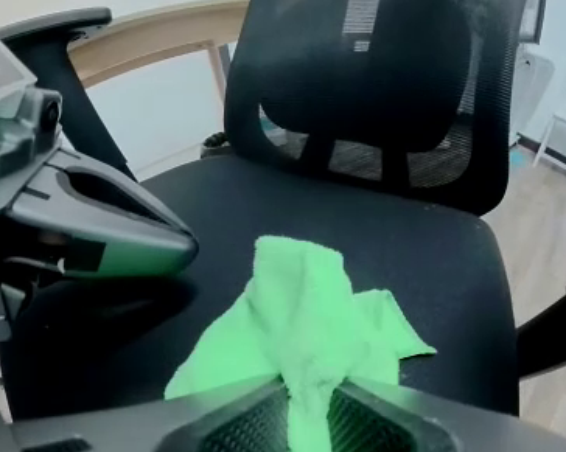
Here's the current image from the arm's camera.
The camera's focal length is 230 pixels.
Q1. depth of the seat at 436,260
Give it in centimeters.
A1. Estimated at 17.1 cm.

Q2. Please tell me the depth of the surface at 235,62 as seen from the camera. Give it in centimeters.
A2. Approximately 38.6 cm.

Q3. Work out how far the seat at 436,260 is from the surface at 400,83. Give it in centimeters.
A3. The distance is about 24.4 cm.

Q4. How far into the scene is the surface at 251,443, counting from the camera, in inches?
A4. 2.6 in.

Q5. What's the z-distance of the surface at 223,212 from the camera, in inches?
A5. Approximately 10.8 in.

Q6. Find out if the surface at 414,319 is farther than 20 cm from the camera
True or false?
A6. false

